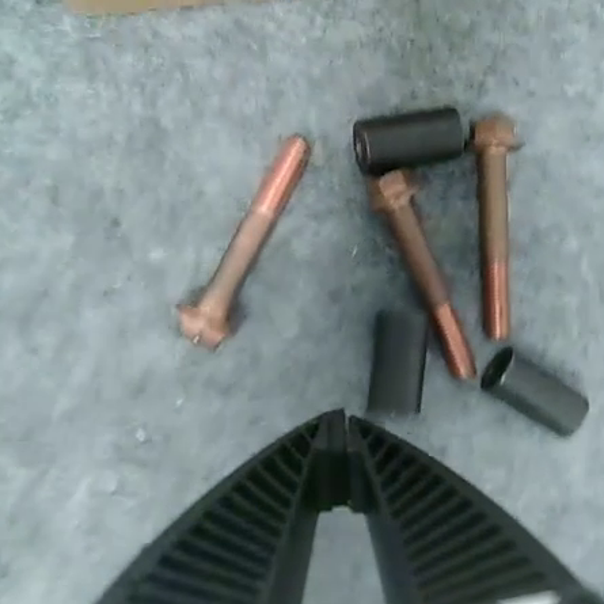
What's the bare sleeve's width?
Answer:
1.5 centimetres
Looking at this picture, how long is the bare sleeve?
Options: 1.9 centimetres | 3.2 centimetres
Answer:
3.2 centimetres
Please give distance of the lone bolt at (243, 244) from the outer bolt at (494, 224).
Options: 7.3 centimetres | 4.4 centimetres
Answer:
7.3 centimetres
